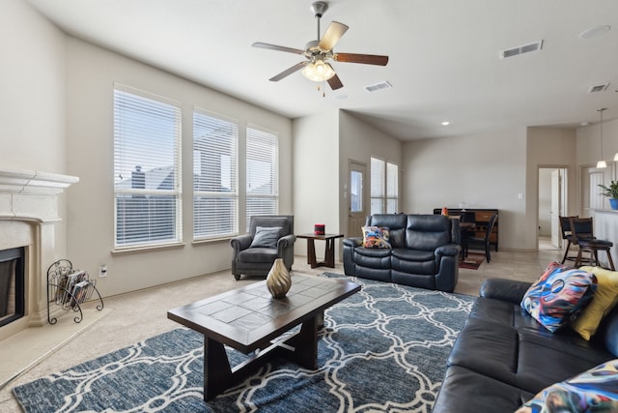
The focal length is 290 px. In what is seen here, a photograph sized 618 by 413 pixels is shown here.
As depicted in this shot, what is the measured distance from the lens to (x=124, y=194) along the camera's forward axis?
364cm

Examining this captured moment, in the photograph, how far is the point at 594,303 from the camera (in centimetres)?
155

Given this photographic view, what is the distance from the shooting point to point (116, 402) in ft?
5.44

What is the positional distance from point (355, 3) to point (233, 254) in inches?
136

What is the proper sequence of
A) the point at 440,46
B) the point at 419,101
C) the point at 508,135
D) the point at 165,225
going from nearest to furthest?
the point at 440,46 → the point at 165,225 → the point at 419,101 → the point at 508,135

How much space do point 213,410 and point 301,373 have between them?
59cm

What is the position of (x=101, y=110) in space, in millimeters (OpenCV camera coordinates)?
(-2456, -1134, 3404)

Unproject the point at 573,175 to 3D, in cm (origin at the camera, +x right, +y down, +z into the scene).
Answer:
(640, -75, 696)

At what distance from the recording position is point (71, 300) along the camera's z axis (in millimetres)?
2793

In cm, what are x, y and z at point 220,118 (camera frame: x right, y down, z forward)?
(-148, -148, 482)

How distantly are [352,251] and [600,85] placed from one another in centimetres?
455

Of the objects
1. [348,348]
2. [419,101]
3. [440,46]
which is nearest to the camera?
[348,348]

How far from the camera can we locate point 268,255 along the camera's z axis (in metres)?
4.16

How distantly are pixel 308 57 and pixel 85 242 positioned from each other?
10.5 feet

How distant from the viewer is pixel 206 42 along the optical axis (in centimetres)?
329

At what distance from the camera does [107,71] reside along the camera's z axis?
11.3 feet

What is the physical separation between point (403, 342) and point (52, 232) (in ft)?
11.2

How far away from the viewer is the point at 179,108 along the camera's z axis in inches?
166

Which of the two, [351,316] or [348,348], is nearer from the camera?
[348,348]

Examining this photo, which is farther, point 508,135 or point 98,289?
point 508,135

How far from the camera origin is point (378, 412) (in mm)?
1580

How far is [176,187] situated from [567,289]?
4.30 m

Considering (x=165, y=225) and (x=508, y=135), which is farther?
(x=508, y=135)
